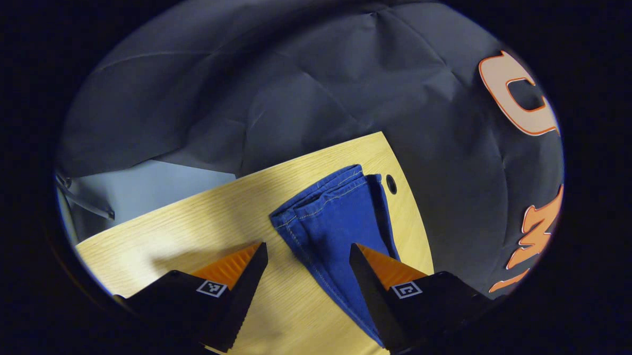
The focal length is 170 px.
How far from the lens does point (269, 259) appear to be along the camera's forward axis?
0.150 metres

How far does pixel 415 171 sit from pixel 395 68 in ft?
1.137

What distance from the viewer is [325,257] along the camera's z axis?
0.611 feet

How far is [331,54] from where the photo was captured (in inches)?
13.54

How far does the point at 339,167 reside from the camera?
0.948 feet

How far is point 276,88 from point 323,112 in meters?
0.170

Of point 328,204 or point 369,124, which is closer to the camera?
point 328,204

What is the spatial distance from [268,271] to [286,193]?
0.339ft

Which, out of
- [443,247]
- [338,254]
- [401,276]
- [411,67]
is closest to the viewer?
[401,276]

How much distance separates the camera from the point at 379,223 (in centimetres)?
28.3

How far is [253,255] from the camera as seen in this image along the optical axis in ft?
0.379

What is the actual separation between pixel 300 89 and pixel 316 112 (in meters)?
0.095

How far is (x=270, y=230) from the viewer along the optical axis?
0.165 m

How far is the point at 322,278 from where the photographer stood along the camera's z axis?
175 millimetres

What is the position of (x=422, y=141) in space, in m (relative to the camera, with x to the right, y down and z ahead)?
(0.305, -0.115, 0.405)

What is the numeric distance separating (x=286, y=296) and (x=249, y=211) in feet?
0.385

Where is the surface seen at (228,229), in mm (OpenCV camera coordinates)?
(-81, 55, 137)

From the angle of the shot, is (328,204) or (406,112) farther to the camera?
(406,112)

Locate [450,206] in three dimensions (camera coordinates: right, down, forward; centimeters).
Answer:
(41.0, 10.2, 38.9)

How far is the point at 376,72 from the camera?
367mm

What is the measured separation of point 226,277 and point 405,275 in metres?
0.112

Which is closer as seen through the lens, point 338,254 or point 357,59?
point 338,254

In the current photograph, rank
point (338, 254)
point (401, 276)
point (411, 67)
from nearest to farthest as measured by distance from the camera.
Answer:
point (401, 276) → point (338, 254) → point (411, 67)
